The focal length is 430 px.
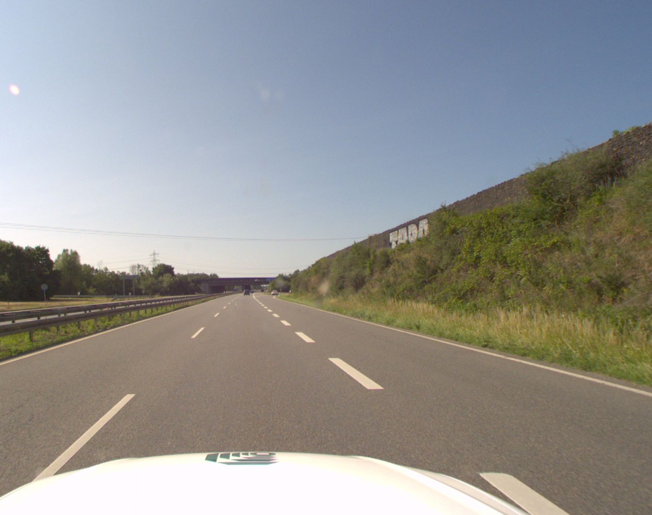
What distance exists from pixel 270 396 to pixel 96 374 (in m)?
3.52

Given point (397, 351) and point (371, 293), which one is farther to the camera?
point (371, 293)

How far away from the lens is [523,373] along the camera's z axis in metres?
8.28

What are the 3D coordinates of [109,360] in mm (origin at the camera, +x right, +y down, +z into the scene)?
(-4743, 2201, 8521)

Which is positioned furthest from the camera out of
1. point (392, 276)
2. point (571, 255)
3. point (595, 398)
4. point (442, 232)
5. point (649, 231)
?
point (392, 276)

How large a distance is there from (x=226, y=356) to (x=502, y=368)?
5488mm

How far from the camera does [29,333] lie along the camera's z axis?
43.2 feet

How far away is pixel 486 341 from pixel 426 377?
16.0 ft

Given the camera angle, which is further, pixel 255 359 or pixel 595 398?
pixel 255 359

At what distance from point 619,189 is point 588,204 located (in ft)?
4.70

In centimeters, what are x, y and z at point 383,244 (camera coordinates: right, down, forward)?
(544, -124, 4754)

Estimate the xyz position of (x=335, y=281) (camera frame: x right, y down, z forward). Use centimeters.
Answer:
(57, 261, 4675)

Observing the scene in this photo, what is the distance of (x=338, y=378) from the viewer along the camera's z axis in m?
7.40

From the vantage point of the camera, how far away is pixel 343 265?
4698cm

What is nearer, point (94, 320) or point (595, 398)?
point (595, 398)

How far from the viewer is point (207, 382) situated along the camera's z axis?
673cm

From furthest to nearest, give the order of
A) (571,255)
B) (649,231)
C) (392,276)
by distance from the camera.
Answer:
(392,276) > (571,255) > (649,231)

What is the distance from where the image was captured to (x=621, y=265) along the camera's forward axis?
15019mm

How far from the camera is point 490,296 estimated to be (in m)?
19.8

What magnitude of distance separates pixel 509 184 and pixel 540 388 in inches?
861

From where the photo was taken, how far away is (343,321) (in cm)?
2044

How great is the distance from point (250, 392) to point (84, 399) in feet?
7.69

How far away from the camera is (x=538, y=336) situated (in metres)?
11.2
